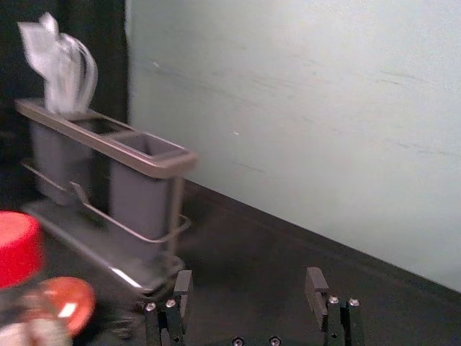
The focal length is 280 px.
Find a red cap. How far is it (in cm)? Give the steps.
Pixel: (21, 259)
Opposite edges: (21, 213), (21, 282)
Size in the image = 282 - 213 = 69 px
Physical size: about 3.0 cm
Depth = focal length * physical size / size in the image = 280 * 3.0 / 69 = 12.2 cm
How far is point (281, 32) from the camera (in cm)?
70.2
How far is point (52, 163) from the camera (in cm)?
34.2
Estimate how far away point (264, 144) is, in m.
0.809
